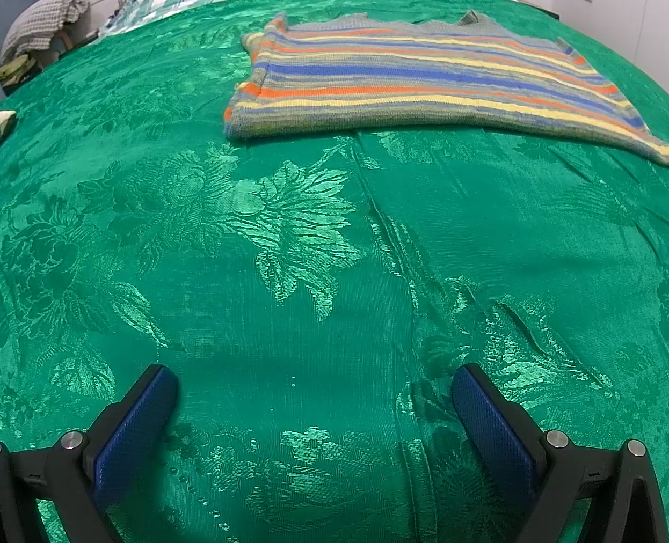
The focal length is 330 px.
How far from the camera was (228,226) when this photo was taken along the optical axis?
0.129m

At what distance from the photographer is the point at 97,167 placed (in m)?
0.164

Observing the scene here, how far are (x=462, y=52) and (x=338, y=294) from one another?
28.4cm

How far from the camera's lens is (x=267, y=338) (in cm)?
9.8

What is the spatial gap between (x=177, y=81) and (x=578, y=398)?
1.122 ft

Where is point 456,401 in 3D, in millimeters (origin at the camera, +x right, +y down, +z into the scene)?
(36, 38, 88)

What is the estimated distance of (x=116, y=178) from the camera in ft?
0.504

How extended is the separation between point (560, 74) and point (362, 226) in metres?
0.310

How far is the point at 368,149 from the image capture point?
0.154 meters

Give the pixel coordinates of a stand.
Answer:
(47,21)

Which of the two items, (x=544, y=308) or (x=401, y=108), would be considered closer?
(x=544, y=308)

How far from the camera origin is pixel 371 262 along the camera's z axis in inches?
4.56

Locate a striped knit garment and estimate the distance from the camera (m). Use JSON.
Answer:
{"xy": [429, 79], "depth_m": 0.197}

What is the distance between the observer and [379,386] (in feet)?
0.293

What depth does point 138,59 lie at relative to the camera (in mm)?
315

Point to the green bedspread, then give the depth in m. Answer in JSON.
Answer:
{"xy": [262, 268], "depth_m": 0.116}

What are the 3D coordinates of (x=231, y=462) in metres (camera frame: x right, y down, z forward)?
(-0.028, 0.054, 0.078)

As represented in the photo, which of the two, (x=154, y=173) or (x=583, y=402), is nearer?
(x=583, y=402)

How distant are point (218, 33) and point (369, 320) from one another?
425 mm

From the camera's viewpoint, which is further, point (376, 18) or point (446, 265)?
point (376, 18)
